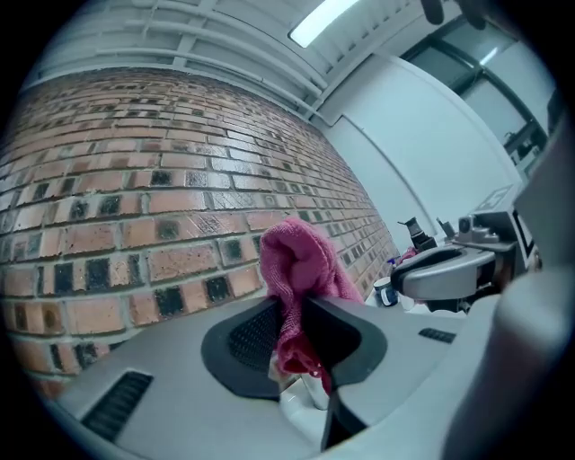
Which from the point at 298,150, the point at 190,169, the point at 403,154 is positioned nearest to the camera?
the point at 190,169

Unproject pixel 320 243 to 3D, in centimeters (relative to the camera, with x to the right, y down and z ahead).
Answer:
(2.4, 1.2, 10.3)

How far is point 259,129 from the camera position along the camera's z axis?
1.848ft

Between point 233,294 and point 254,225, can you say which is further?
point 254,225

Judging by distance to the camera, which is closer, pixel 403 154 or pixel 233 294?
pixel 233 294

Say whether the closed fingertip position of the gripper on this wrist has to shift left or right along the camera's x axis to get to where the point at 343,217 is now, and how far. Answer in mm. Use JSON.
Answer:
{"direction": "right", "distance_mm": 254}

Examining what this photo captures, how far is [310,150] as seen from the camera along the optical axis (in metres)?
0.839

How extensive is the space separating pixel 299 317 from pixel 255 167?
42.8 cm

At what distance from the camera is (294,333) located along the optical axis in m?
0.095

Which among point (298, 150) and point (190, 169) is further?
point (298, 150)

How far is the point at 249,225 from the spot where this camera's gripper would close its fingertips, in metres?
0.222

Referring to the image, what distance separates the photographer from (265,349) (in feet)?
0.260

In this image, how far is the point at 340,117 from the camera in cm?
135.9

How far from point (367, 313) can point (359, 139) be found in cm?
174.2

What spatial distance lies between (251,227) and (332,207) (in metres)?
0.426

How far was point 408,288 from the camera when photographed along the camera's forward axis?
95mm

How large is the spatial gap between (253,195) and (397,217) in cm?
134.1

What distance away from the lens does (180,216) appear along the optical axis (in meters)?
0.215

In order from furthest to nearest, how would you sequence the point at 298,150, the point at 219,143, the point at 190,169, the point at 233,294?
1. the point at 298,150
2. the point at 219,143
3. the point at 190,169
4. the point at 233,294

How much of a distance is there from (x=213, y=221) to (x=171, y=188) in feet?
0.386

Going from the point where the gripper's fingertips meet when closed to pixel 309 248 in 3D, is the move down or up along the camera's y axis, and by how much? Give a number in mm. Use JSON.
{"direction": "up", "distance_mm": 38}

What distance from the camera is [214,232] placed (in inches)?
9.66

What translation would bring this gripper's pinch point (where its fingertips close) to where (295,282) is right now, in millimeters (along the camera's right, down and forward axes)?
(-3, -12, -12)

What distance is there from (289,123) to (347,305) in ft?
3.990

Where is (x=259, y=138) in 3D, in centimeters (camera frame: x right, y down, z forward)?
(-12.8, -38.4, 51.8)

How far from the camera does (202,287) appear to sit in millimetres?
190

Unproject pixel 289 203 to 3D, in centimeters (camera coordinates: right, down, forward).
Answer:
(0.3, -7.7, 42.7)
